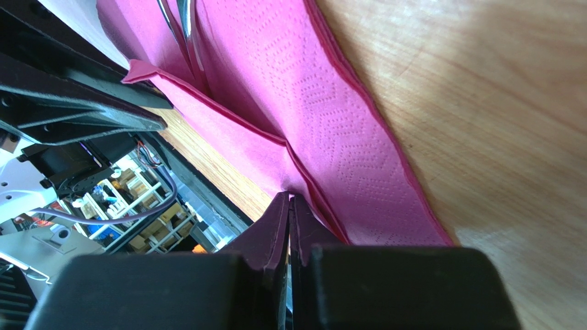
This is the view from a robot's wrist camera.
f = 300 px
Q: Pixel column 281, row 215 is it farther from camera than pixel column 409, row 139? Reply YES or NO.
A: YES.
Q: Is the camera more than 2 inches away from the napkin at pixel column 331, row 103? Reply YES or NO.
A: YES.
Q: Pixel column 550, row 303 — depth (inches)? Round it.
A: Around 3 inches.
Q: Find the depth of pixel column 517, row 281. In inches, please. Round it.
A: Around 3 inches.
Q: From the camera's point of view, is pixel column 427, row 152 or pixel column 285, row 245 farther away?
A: Pixel column 285, row 245.
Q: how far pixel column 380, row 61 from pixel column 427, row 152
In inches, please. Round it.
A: Around 1 inch.
